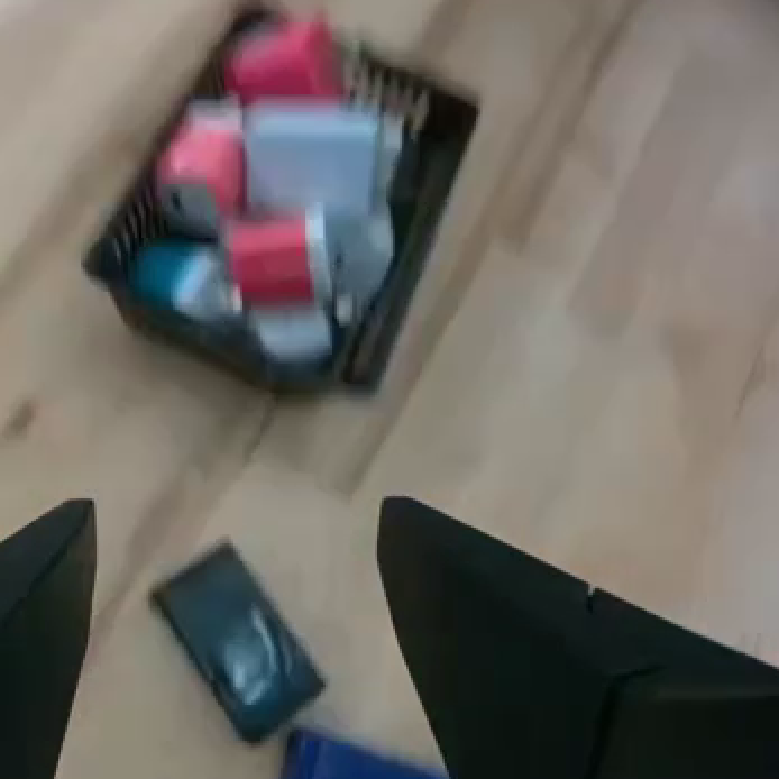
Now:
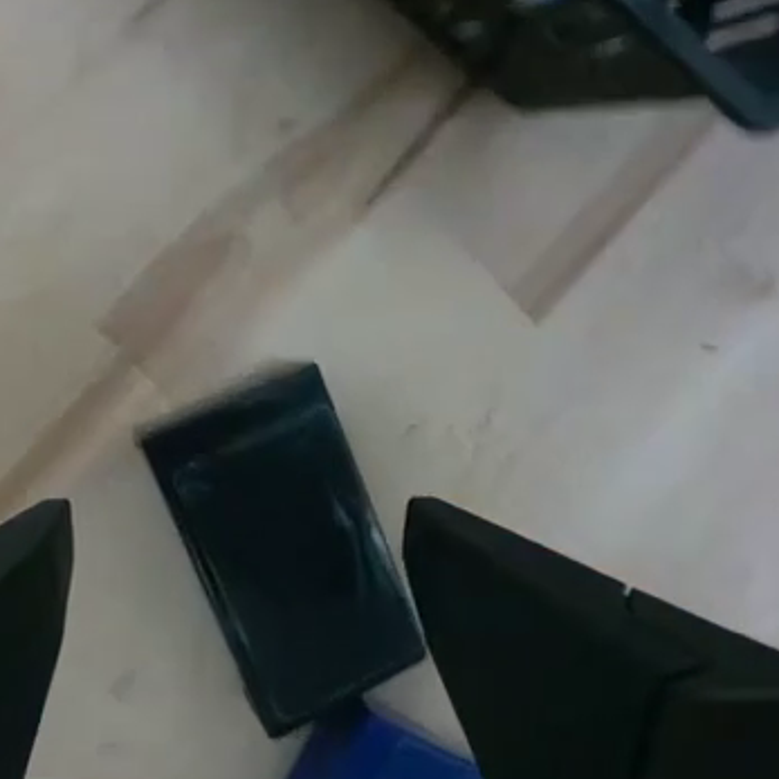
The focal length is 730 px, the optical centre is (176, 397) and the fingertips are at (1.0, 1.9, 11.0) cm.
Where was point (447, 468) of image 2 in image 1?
[318, 595]
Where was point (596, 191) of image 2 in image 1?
[359, 436]
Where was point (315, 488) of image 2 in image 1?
[247, 606]
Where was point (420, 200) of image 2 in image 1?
[270, 457]
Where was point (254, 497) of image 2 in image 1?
[213, 609]
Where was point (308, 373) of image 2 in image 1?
[228, 545]
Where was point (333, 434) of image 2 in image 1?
[249, 575]
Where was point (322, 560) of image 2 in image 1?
[258, 644]
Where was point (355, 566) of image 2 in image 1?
[277, 648]
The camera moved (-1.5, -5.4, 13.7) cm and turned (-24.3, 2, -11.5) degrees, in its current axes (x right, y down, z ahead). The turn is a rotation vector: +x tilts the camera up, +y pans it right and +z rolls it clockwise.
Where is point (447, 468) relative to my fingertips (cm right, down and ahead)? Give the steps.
In image 1: (318, 595)
Lens distortion: small
Without the rotation = (318, 595) rotated by (24.3, -2, 11.5) degrees = (278, 303)
Shift in x = 278 - 447 = -169 px
Pixels from centre = 278 - 176 = 102 px
Depth = (focal length * move right - pixels from centre * move ahead) / shift = (730 * (-1.5) - 102 * 13.7) / (-169) = (-1095 - 1397.4) / (-169) = -2492.4 / (-169) = 14.7 cm
Right of the camera = (x - centre x) * depth / focal length = (447 - 176) * 14.7 / 730 = 5.5 cm
Down from the camera = (y - centre y) * depth / focal length = (468 - 397) * 14.7 / 730 = 1.4 cm
From the fingertips = (right, down, depth) - fingertips = (5.5, 1.4, 14.7) - (1.0, 1.9, 11.0) = (4.5, -0.5, 3.7) cm
Between the fingers? no
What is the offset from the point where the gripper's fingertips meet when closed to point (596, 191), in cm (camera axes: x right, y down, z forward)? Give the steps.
In image 1: (359, 436)
Lens distortion: small
Without the rotation = (359, 436) rotated by (24.3, -2, 11.5) degrees = (362, 153)
Shift in x = 362 - 596 = -234 px
Pixels from centre = 362 - 176 = 186 px
Depth = (focal length * move right - pixels from centre * move ahead) / shift = (730 * (-1.5) - 186 * 13.7) / (-234) = (-1095 - 2548.2) / (-234) = -3643.2 / (-234) = 15.6 cm
Right of the camera: about 9.1 cm
Down from the camera: about -4.5 cm
From the fingertips = (right, down, depth) - fingertips = (9.1, -4.5, 15.6) - (1.0, 1.9, 11.0) = (8.1, -6.4, 4.6) cm
Between the fingers? no
